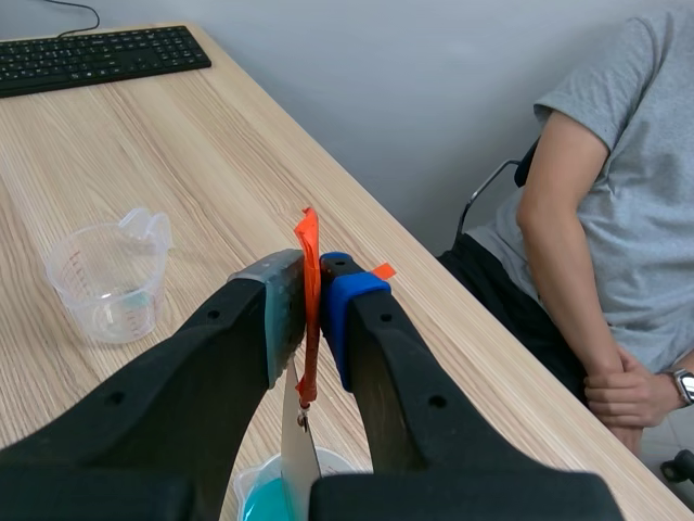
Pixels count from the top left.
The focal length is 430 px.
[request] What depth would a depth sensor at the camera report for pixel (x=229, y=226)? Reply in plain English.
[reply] 53.1 cm or so.
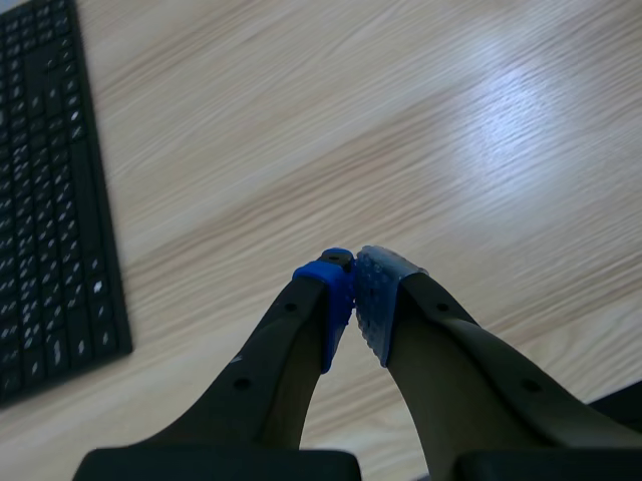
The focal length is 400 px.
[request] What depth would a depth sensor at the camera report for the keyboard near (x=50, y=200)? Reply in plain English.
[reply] 32.3 cm or so.
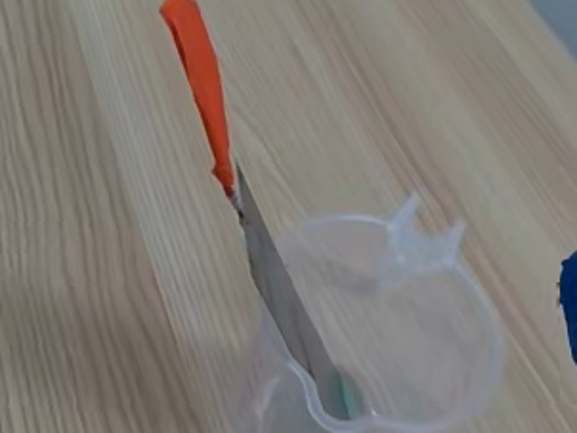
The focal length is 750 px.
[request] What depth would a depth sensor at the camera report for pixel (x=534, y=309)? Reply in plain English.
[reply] 41.2 cm or so.
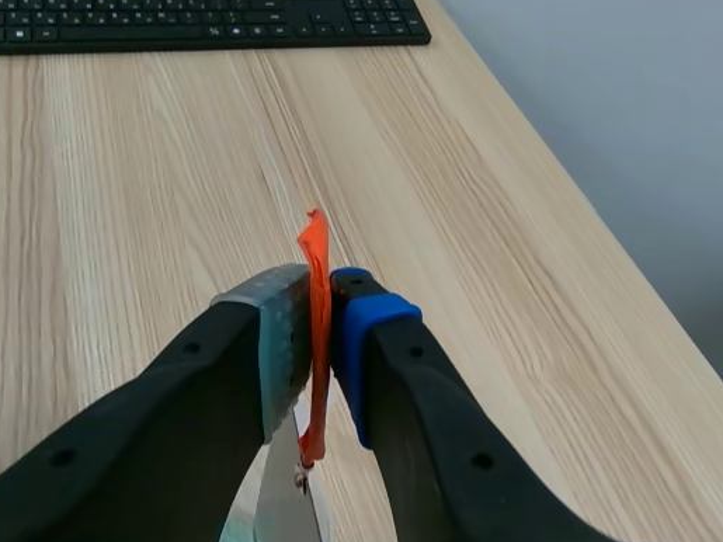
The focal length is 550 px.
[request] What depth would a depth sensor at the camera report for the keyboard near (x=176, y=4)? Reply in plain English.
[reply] 49.0 cm or so.
